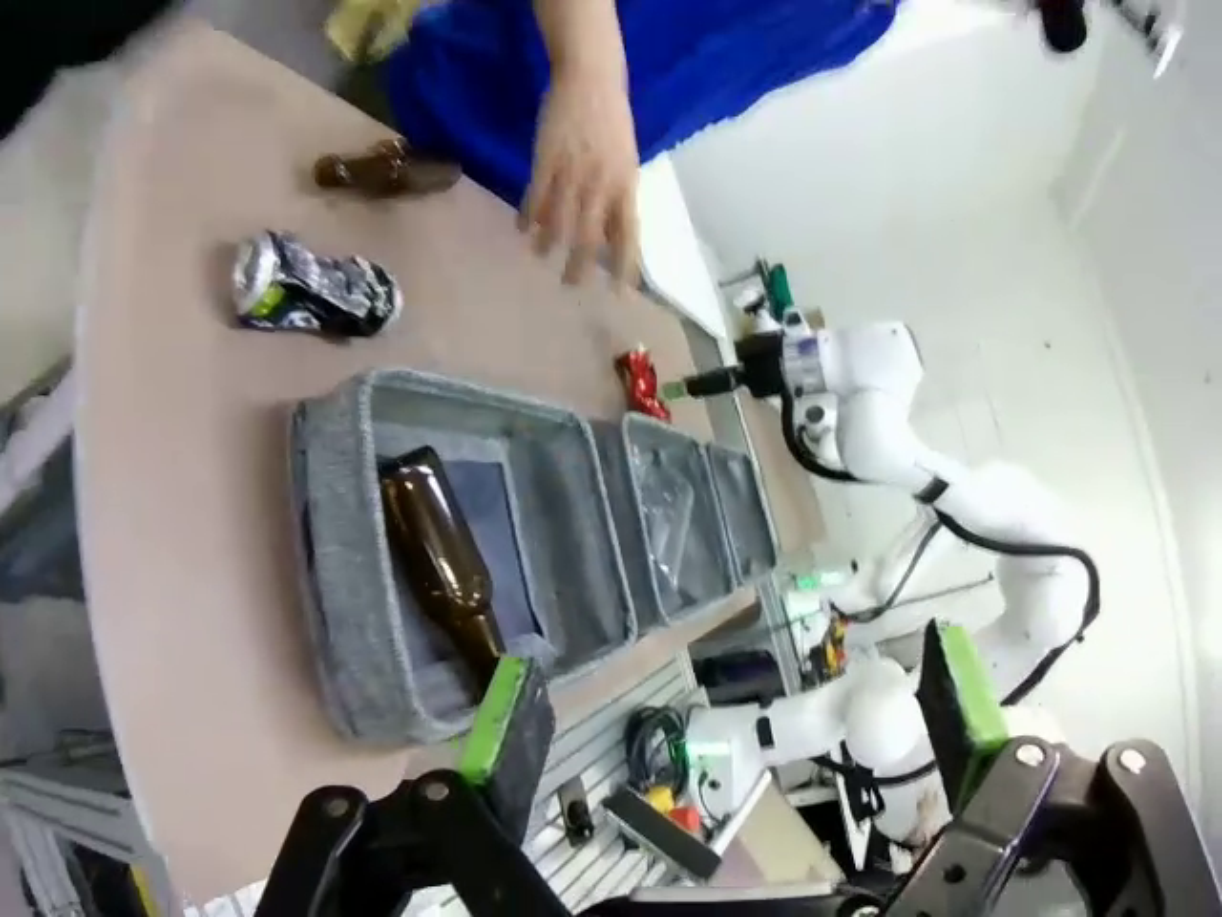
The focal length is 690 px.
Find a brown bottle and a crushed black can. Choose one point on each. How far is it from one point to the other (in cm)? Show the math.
Brown bottle: pixel (434, 545), depth ≈ 45.0 cm
Crushed black can: pixel (291, 287), depth ≈ 40.7 cm
Offset across the image ≈ 19.2 cm
Depth offset = 45.0 - 40.7 = 4.3 cm
Total distance = √(offset across the image² + depth offset²) = √(19.2² + 4.3²) = 19.7 cm
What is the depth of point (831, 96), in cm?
243.5
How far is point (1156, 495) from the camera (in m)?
2.819
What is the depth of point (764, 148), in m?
2.763
